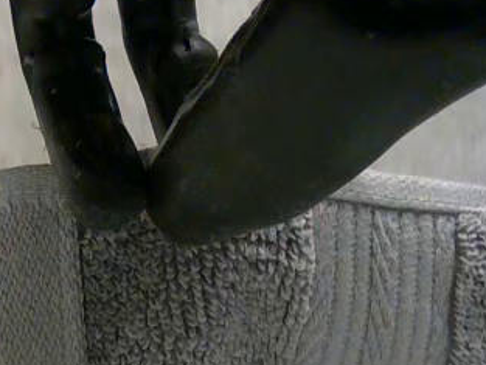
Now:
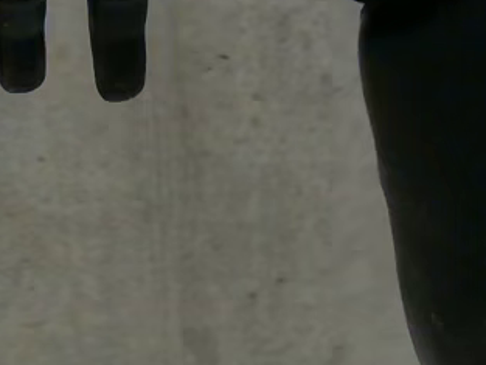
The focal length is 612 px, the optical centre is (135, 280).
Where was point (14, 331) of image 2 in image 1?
out of view
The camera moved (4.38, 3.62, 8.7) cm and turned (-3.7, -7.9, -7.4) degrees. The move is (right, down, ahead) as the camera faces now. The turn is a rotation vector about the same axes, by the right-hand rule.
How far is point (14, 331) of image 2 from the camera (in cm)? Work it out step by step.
In image 1: out of view, so can't triangulate
Depth: about 65.5 cm
